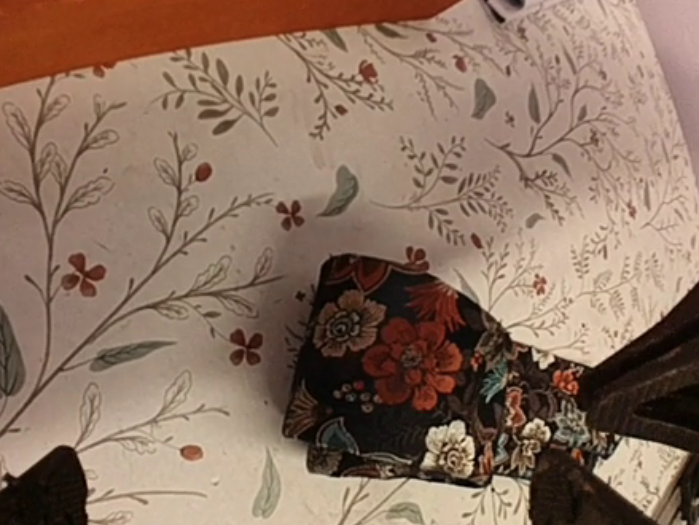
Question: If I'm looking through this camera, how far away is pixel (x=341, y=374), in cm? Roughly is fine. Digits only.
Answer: 16

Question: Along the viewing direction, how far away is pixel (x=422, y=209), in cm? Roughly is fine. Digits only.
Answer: 26

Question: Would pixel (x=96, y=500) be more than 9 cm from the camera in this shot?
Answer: Yep.

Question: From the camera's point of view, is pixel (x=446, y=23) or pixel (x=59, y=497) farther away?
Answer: pixel (x=446, y=23)

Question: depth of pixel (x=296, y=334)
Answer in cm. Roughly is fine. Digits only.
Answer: 20

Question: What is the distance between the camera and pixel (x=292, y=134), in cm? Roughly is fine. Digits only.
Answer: 22

